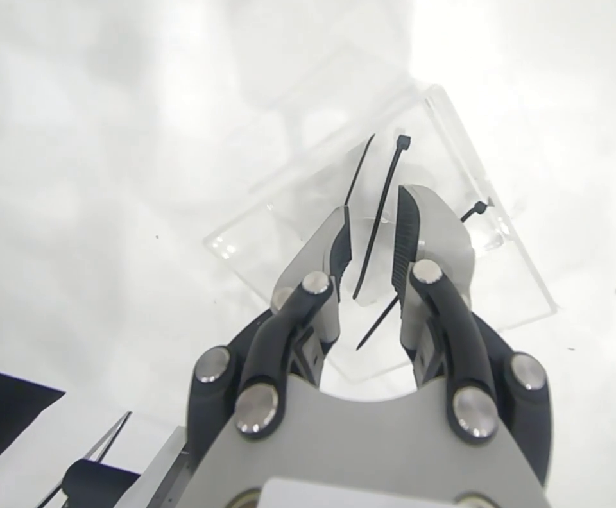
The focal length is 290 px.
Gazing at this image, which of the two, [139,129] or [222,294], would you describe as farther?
[222,294]

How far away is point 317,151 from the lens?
0.397ft

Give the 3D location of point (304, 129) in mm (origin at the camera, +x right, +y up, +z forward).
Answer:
(-1, 53, 117)

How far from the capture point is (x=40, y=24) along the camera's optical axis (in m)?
0.120

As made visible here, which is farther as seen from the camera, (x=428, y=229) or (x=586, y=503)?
(x=586, y=503)

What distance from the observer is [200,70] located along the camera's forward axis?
114mm

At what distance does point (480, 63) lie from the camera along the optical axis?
0.277 ft

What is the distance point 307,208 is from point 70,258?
14.2 centimetres

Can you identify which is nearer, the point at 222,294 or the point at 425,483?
the point at 425,483

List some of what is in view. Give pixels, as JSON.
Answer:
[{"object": "clear flat tray", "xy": [511, 276]}]

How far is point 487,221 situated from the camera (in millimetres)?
120

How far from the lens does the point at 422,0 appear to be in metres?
0.079

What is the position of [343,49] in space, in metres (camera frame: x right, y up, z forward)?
(0.013, 0.076, 0.095)

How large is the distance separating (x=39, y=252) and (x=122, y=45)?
0.133 m

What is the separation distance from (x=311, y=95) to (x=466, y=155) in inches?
2.72

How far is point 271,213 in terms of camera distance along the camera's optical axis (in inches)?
5.72

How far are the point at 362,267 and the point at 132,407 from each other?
23.8 centimetres

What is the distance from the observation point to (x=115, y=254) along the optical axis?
0.606 feet
